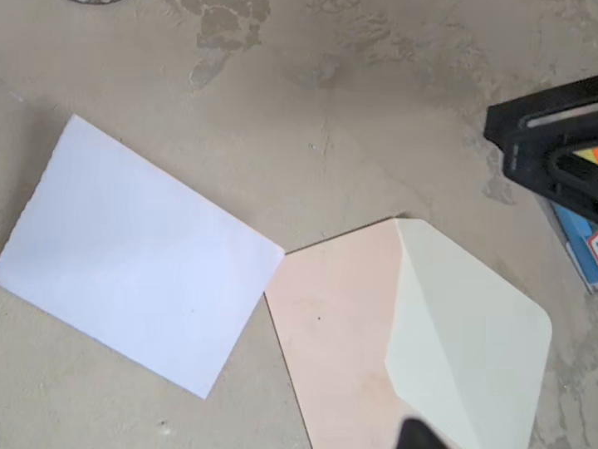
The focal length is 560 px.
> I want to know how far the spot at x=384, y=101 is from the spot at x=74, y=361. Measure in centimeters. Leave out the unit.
27.0
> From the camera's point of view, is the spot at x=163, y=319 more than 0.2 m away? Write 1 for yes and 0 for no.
1
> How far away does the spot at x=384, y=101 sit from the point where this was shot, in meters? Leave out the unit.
0.417
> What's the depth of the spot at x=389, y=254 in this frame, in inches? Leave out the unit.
15.2
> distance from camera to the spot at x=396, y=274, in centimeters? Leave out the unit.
38.5
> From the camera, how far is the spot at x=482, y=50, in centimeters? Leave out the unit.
49.3
